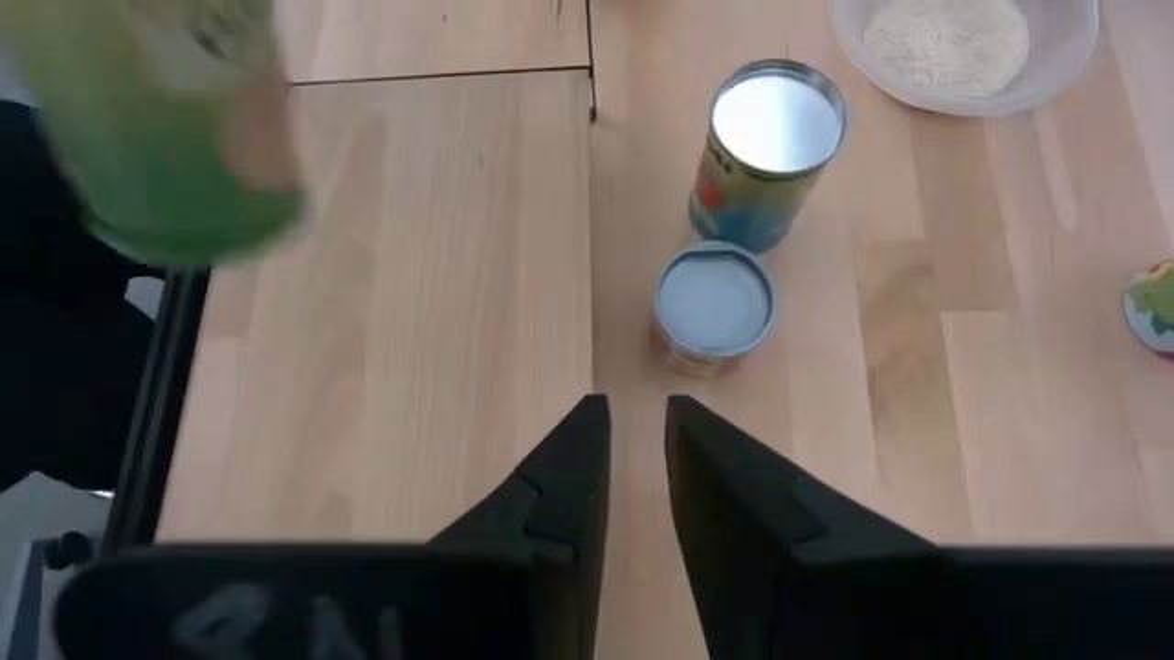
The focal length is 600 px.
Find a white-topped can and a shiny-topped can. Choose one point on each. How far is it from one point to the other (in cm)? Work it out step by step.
White-topped can: at (716, 292), depth ≈ 31.4 cm
Shiny-topped can: at (776, 112), depth ≈ 29.7 cm
Offset in the image plane ≈ 9.3 cm
Depth offset = 31.4 - 29.7 = 1.7 cm
Distance = √(offset in the image plane² + depth offset²) = √(9.3² + 1.7²) = 9.5 cm
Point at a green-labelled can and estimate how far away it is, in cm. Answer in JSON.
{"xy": [153, 72], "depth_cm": 15.4}
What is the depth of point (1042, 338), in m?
0.347
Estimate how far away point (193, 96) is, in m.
0.161
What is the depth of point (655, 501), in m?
0.334
